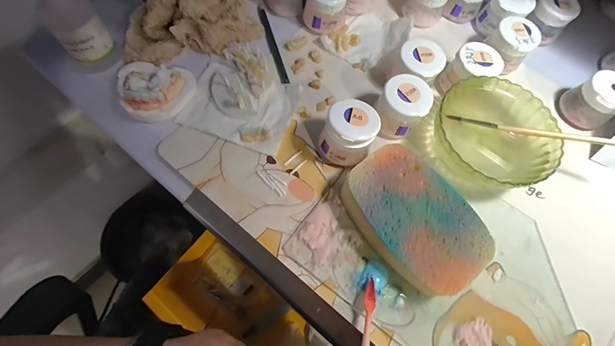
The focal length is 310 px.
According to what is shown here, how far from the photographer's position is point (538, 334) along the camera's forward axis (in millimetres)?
276

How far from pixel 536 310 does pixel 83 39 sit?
1.699 feet

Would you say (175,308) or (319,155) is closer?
(319,155)

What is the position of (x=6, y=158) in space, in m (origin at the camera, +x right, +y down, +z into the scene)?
(-0.549, -0.027, 0.559)

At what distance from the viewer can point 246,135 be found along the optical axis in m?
0.326

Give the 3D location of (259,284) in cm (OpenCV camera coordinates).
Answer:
(-7.0, 16.4, 45.2)

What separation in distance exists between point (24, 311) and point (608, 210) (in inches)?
28.45

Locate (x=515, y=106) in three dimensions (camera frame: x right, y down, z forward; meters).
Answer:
(0.230, -0.074, 0.340)

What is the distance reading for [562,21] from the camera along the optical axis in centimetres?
39.4

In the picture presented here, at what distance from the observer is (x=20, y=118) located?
527mm

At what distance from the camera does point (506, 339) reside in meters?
0.273

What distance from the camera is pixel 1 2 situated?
40.9 centimetres

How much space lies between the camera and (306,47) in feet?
1.271

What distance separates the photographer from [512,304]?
285 mm

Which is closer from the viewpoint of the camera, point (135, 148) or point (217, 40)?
point (135, 148)

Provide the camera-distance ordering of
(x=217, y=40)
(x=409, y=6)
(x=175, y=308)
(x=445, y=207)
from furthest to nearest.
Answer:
1. (x=175, y=308)
2. (x=409, y=6)
3. (x=217, y=40)
4. (x=445, y=207)

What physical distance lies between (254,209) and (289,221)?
0.117 feet

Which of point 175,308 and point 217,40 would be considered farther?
point 175,308

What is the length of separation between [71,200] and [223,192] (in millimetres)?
638

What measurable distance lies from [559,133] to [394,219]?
7.61 inches

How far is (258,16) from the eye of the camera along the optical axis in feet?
1.323

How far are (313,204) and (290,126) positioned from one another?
9.2 centimetres

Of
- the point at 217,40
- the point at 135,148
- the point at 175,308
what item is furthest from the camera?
the point at 175,308
